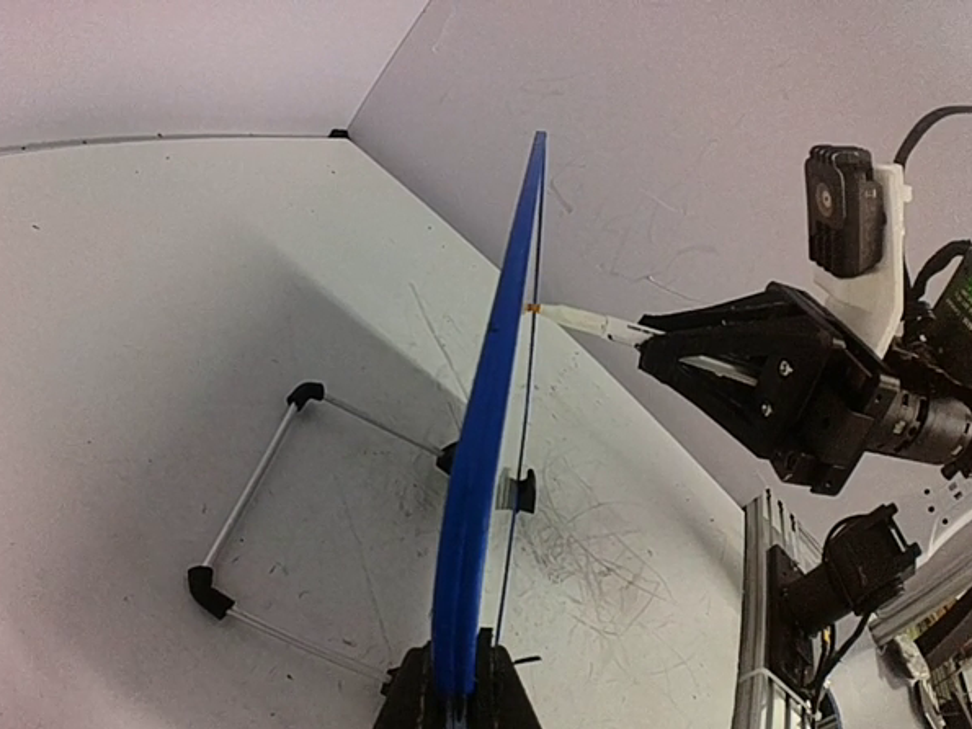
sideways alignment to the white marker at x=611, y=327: Right 6.4 centimeters.
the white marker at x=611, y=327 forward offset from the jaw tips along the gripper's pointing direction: 15.9 centimeters.
